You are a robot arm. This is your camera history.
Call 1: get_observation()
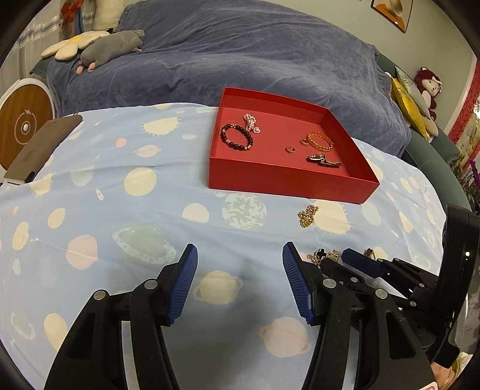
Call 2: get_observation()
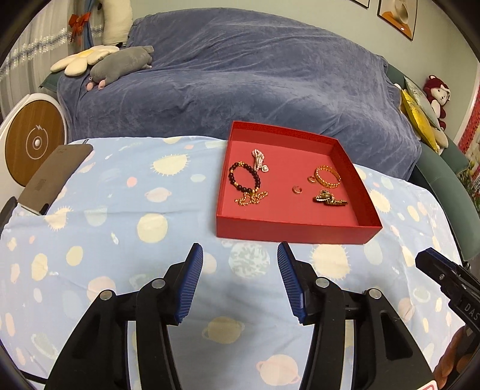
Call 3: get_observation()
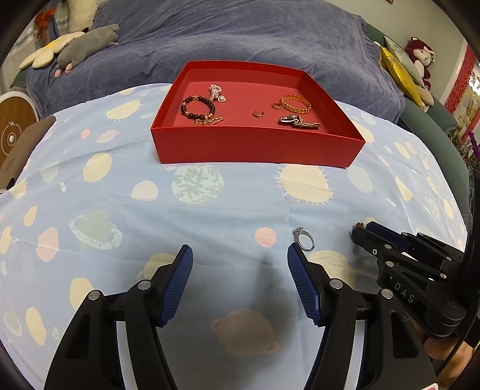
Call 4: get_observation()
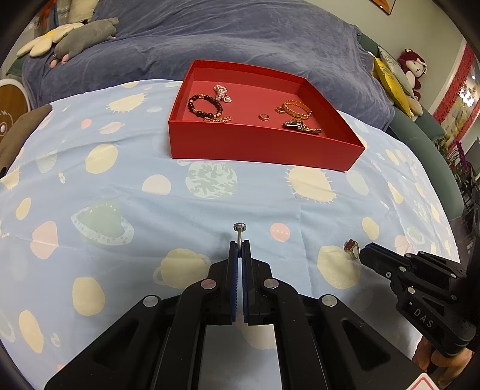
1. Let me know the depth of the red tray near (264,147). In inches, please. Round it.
The depth of the red tray near (264,147) is 8 in.
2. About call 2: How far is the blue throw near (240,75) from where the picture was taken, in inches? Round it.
Along the camera's viewing axis, the blue throw near (240,75) is 31 in out.
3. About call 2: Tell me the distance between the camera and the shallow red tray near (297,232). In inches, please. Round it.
The shallow red tray near (297,232) sits 9 in from the camera.
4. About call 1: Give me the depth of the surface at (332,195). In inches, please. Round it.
The distance from the camera to the surface at (332,195) is 9 in.
